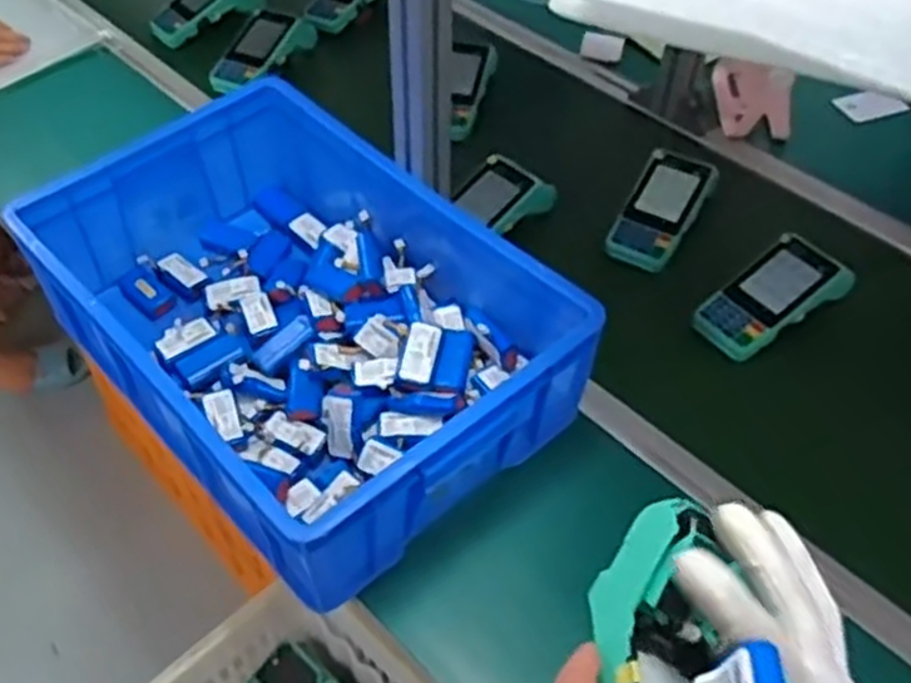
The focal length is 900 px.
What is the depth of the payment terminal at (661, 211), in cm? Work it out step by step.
Edge pixels: (689, 157), (630, 265)
Actual span ≈ 14.4 cm
Span in pixels = √((689 - 630)² + (265 - 157)²) = 123 px
Distance = focal length · actual span / span in pixels = 900 · 14.4 / 123 = 105.4 cm
